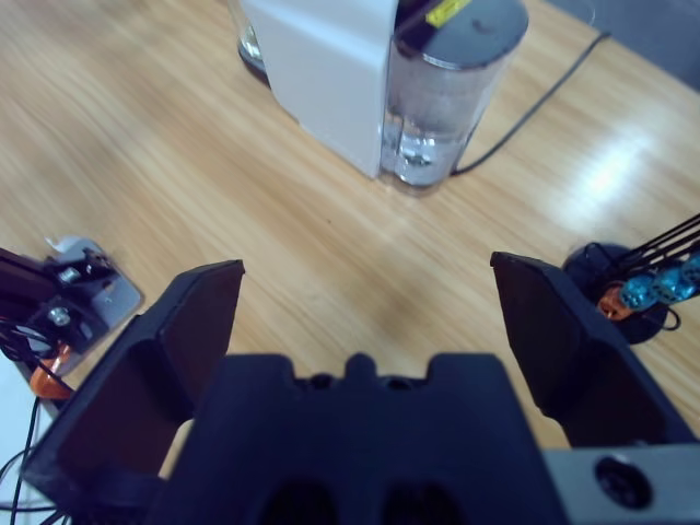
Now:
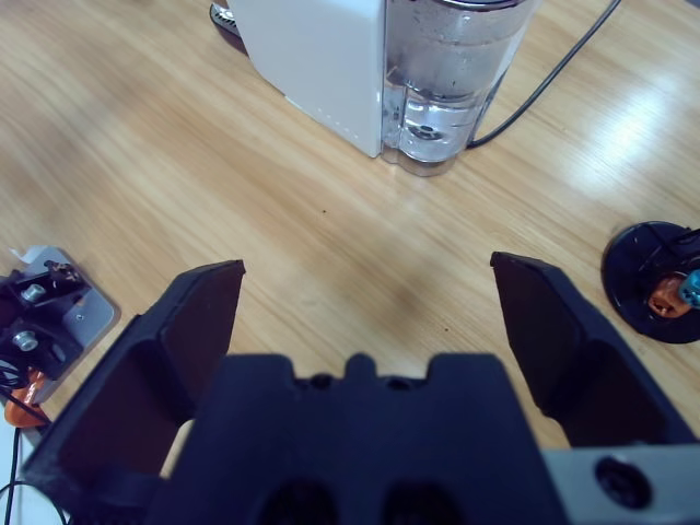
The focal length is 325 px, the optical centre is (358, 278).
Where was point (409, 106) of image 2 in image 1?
[404, 138]
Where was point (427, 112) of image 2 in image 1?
[418, 144]
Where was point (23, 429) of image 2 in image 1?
[43, 400]
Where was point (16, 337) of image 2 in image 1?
[52, 312]
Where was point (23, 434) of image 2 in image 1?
[42, 406]
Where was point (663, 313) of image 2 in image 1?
[609, 316]
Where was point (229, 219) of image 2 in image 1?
[245, 223]
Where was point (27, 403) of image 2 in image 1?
[53, 373]
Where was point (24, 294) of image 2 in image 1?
[62, 275]
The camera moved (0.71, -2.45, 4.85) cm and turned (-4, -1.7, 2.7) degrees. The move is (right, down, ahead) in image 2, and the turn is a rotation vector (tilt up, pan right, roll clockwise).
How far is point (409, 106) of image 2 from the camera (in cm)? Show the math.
Same point in image 1: (404, 138)
Lens distortion: small
Without the rotation = (404, 138) rotated by (4, 1.7, -2.7) degrees = (408, 107)
Shift in x = 408 - 409 = -1 px, too small to triangulate
Estimated depth ≈ 24.8 cm
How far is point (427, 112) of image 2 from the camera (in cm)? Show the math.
Same point in image 1: (418, 144)
Lens distortion: small
Without the rotation = (418, 144) rotated by (4, 1.7, -2.7) degrees = (423, 113)
Shift in x = 423 - 427 = -4 px, too small to triangulate
Estimated depth ≈ 24.7 cm
